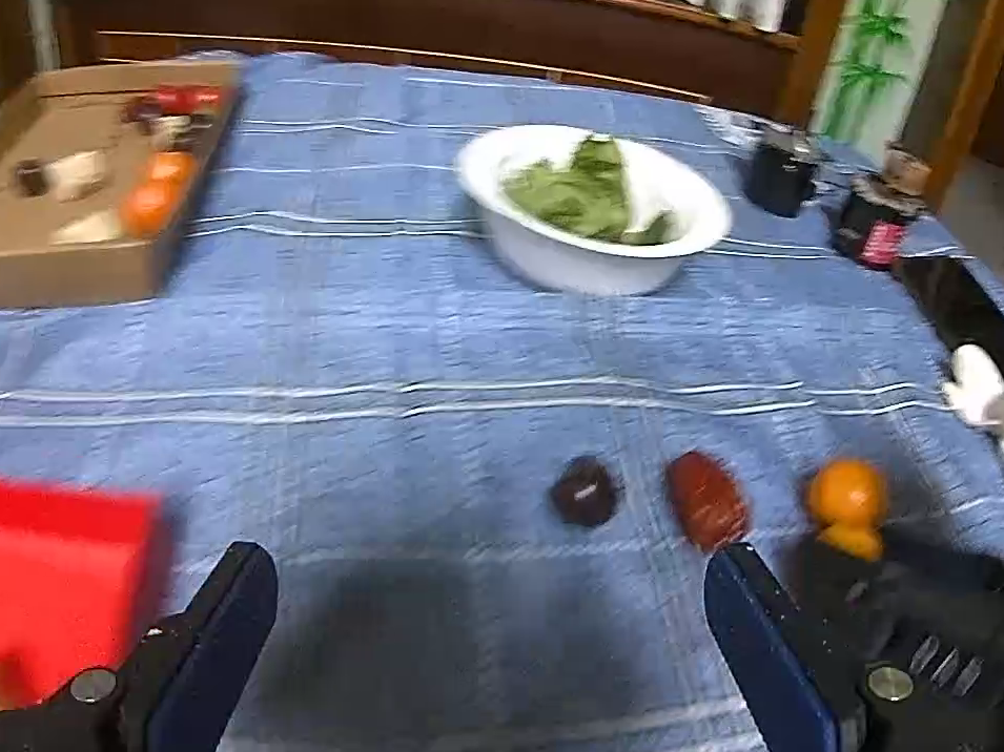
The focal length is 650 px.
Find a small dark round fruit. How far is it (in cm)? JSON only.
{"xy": [586, 495], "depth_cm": 23.6}
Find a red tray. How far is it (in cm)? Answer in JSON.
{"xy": [36, 580], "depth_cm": 18.8}
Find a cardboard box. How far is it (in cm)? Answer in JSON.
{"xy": [1, 257], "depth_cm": 26.5}
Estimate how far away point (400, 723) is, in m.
0.181
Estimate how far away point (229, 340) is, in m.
0.293
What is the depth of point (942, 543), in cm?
25.2
